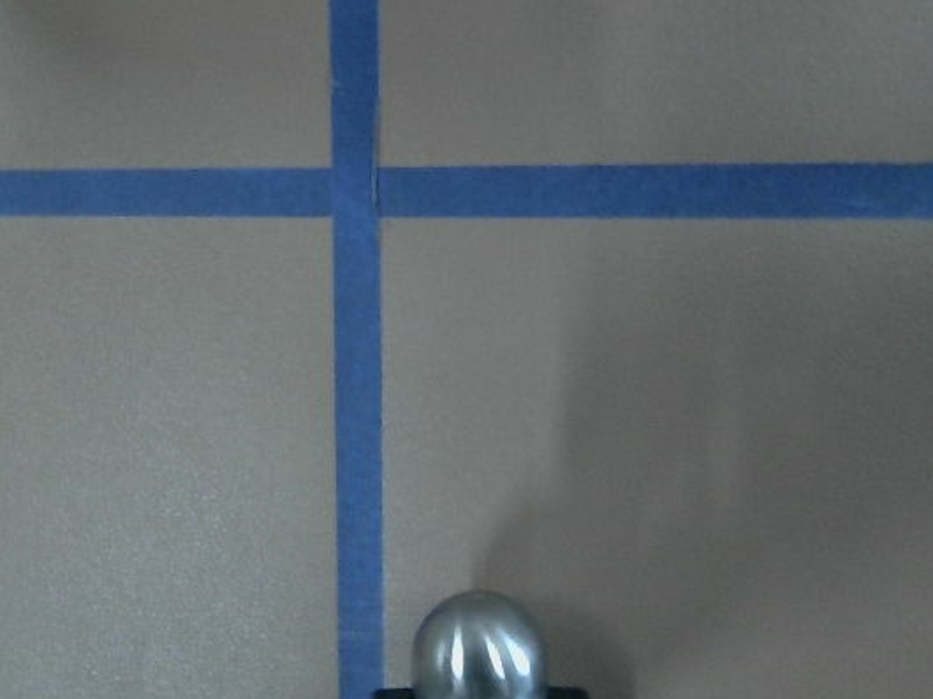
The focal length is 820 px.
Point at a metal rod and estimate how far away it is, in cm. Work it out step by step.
Pixel: (481, 662)
Opposite edges: (412, 653), (543, 653)
Apparent span = 543 − 412 = 131 px
Physical span ≈ 2.4 cm
Distance = focal length × physical span / apparent span = 820 × 2.4 / 131 = 15.0 cm
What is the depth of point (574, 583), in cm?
16.3
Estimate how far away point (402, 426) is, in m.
0.167
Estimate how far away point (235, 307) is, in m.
0.171
